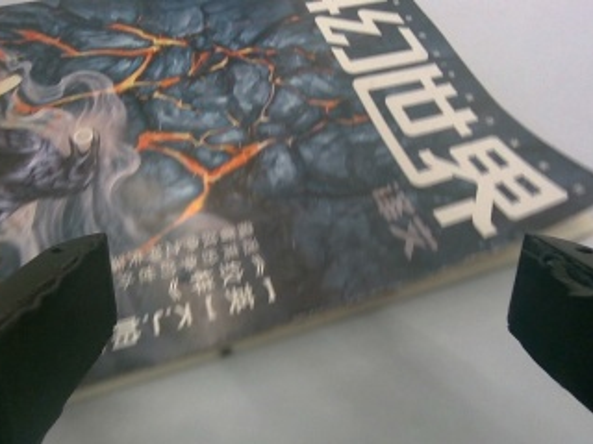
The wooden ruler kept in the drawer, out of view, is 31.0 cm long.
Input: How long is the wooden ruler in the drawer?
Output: The wooden ruler is 31.0 cm long.
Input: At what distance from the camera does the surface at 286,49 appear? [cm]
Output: 17.5 centimeters
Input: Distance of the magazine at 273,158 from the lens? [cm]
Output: 14.5 centimeters
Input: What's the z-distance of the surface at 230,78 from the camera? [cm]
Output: 16.4 centimeters
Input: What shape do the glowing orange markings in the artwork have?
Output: Jagged, branching cracks
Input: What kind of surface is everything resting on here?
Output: A plain, pale, whitish surface
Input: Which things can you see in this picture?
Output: A magazine and two black gripper fingers
